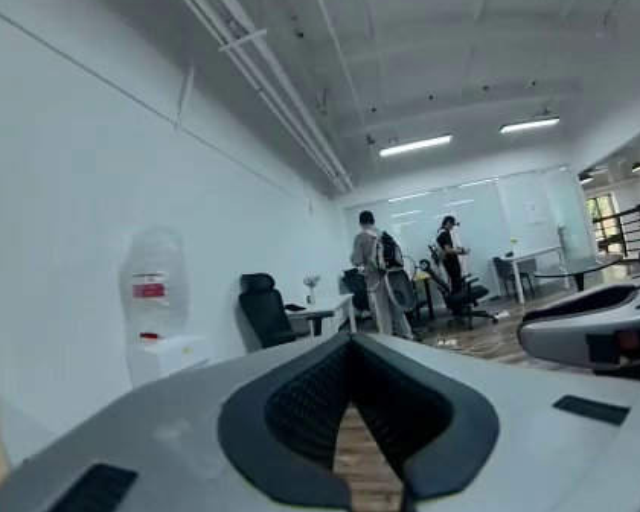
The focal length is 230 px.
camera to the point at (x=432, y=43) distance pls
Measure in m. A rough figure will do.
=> Its depth is about 1.84 m.
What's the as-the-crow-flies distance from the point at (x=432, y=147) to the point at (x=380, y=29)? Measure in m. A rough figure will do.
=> Roughly 2.75 m.
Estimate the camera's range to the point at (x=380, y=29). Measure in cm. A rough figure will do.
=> It's 188 cm away.
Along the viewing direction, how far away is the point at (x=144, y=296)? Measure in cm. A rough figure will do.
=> I'd estimate 87 cm.
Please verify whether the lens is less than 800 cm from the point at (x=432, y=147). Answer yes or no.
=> yes
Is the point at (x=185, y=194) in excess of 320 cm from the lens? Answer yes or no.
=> no
